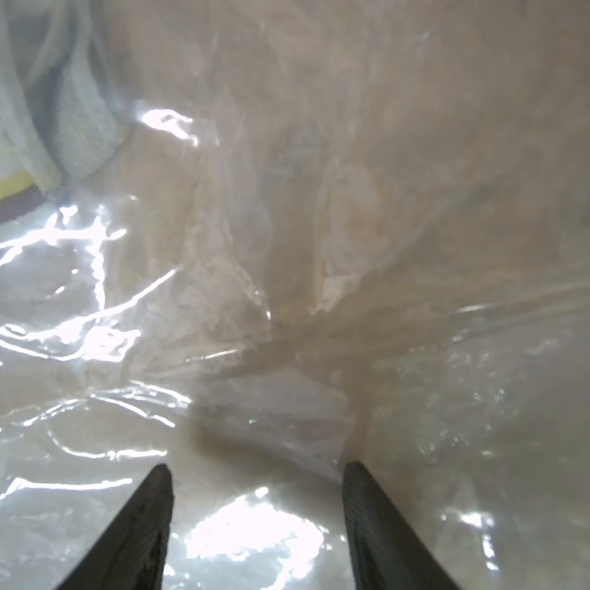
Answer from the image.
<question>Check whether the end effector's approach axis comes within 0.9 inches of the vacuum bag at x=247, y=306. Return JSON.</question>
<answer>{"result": false}</answer>
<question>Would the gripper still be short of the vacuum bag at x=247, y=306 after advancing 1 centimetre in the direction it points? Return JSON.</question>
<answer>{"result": true}</answer>
